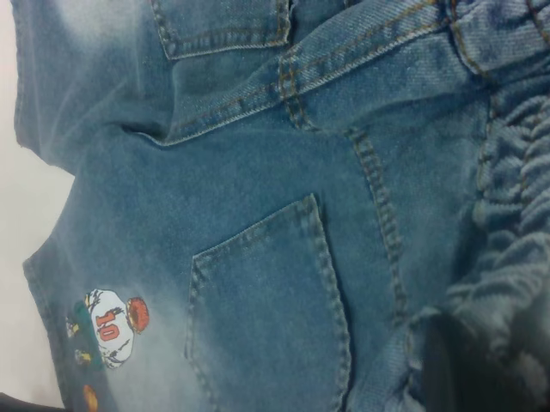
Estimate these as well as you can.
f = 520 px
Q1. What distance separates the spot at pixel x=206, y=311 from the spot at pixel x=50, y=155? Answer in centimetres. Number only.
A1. 23.2

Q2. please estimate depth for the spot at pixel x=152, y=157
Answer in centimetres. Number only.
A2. 34.5

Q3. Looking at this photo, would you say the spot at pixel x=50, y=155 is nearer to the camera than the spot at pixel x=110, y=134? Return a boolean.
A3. False

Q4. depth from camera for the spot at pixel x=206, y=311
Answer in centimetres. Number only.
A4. 31.6

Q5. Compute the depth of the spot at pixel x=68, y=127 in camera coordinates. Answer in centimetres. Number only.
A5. 42.1

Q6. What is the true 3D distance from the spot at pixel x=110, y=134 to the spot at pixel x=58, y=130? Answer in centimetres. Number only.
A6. 8.2

